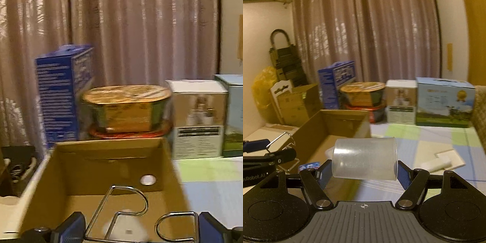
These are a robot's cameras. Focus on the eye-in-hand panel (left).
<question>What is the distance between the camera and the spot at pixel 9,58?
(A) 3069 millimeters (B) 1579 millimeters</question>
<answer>(B)</answer>
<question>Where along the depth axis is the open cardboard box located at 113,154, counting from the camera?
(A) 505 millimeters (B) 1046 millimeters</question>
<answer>(A)</answer>
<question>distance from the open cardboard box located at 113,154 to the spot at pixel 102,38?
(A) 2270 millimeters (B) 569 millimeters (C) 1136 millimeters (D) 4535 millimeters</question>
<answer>(C)</answer>
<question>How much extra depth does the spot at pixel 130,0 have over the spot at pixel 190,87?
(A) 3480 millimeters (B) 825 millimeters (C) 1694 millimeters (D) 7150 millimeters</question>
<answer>(B)</answer>
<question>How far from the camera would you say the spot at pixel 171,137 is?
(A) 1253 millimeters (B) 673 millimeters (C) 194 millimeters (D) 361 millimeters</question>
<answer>(B)</answer>
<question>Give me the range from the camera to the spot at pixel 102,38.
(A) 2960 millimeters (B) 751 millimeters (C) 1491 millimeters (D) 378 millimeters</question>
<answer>(C)</answer>
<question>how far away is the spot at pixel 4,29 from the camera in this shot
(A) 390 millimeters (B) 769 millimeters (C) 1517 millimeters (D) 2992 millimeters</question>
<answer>(C)</answer>
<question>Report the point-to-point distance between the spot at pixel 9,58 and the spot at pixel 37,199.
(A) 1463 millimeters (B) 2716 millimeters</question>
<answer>(A)</answer>
